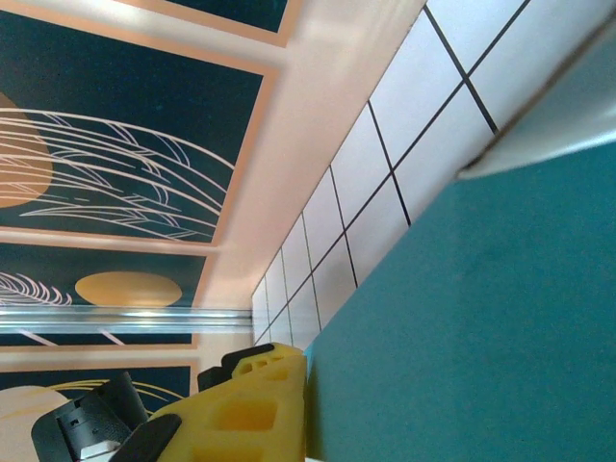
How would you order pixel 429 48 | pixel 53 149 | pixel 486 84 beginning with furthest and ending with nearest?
1. pixel 53 149
2. pixel 429 48
3. pixel 486 84

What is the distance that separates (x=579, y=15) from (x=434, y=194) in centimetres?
13.2

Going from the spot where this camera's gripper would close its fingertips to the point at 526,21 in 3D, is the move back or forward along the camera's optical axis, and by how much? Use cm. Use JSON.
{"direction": "forward", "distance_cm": 13.0}

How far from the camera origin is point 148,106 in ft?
1.21

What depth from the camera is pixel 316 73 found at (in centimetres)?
36.2

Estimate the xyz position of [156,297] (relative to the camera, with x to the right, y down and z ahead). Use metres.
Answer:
(-0.292, 0.121, 0.732)

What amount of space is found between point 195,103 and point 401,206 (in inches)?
8.78

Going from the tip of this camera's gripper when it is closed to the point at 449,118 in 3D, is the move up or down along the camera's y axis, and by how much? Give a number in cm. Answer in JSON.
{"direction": "up", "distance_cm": 12.0}

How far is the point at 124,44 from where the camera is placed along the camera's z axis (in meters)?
0.31

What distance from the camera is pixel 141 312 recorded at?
0.76 metres

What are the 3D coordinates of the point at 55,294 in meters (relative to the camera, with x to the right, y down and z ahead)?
(-0.446, 0.104, 0.666)

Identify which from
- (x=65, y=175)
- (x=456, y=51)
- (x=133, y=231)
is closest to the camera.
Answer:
(x=456, y=51)

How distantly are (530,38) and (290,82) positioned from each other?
210 mm

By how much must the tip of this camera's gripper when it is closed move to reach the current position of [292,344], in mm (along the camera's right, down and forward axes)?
(-25, 122, 453)

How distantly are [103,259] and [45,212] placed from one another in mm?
133

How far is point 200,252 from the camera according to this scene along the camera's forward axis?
61.2cm

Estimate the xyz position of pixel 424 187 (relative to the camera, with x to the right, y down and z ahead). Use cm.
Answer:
(9.2, -3.8, 29.9)

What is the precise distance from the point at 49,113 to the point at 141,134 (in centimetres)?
8.2

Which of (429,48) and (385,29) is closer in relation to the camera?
(429,48)

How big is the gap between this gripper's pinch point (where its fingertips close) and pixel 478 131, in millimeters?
220

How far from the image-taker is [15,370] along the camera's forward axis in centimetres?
66.0

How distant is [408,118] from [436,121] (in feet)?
0.12

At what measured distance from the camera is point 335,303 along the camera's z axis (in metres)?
0.43

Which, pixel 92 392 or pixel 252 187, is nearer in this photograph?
pixel 92 392

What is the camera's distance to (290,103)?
388 millimetres

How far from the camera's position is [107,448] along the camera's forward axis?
269 mm

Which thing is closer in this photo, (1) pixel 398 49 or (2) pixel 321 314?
(1) pixel 398 49
